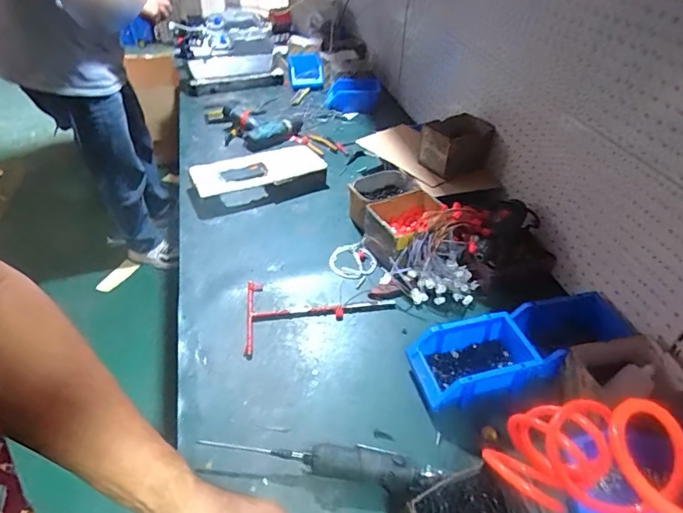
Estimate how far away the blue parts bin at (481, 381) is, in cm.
76.1
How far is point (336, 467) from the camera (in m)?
0.643
